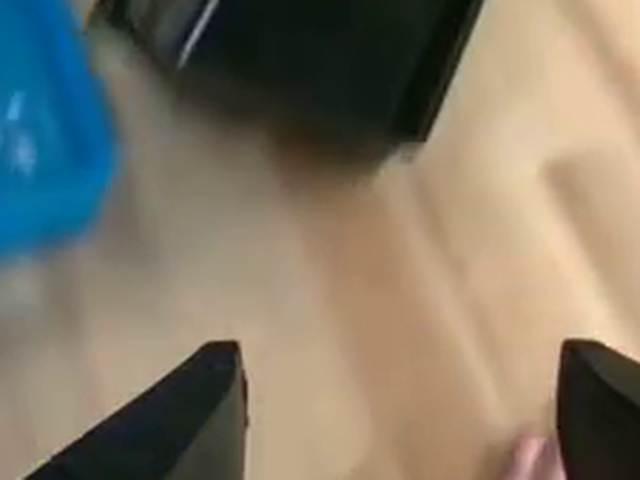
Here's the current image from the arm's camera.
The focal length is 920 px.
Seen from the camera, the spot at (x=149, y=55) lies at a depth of 28.8 centimeters.
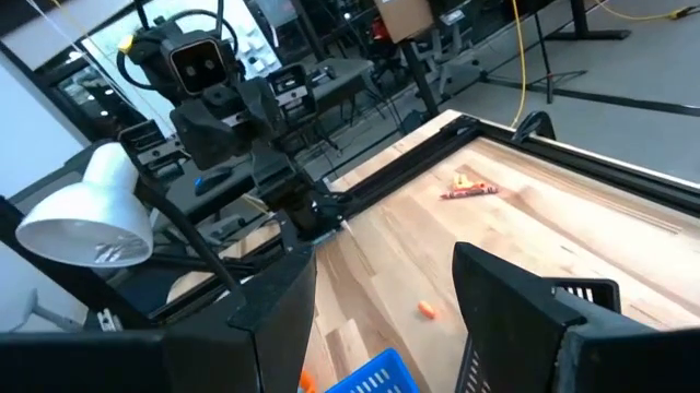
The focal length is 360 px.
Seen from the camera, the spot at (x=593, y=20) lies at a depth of 301.9 centimeters.
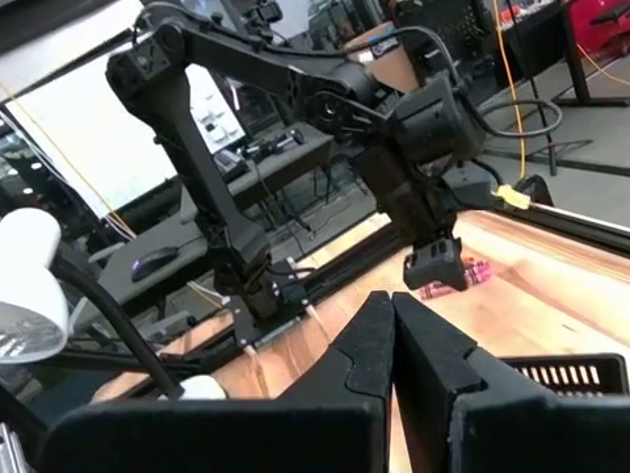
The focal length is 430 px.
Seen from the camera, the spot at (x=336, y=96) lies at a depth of 39.2 centimeters.
